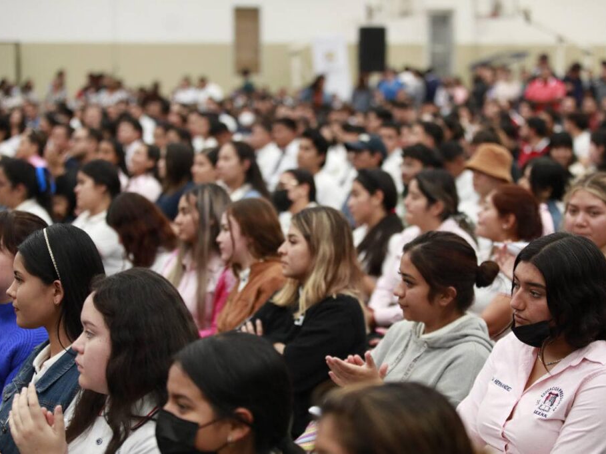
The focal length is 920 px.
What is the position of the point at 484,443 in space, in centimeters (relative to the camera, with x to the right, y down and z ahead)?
(58, 69, 292)

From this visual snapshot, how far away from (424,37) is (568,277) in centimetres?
2368

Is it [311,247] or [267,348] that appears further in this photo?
[311,247]

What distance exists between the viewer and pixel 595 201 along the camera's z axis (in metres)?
4.10

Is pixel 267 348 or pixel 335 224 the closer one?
pixel 267 348

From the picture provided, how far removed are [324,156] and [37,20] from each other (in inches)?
412

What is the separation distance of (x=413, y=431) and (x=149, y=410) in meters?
1.14

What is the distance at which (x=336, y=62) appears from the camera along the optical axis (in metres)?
19.6

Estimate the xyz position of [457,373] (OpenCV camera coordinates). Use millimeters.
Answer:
(546, 519, 3239)

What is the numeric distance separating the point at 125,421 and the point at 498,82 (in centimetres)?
1854

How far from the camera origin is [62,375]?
2.92 meters

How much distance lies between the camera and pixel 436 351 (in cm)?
334

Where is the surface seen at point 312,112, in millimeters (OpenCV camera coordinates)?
(154, -1898, 15179)

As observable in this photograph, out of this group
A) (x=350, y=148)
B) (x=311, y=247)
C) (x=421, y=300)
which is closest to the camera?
(x=421, y=300)

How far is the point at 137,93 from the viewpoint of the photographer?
18.9m

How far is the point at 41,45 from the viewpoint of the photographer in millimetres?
20863

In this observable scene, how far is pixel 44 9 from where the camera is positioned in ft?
58.0

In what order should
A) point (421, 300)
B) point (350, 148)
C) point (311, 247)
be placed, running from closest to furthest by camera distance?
point (421, 300) → point (311, 247) → point (350, 148)

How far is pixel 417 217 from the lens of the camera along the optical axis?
5.35m

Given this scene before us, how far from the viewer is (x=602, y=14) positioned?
2636 centimetres

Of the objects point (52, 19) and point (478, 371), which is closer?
point (478, 371)

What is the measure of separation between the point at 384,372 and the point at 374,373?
0.04 m

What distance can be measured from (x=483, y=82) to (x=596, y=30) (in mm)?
7528
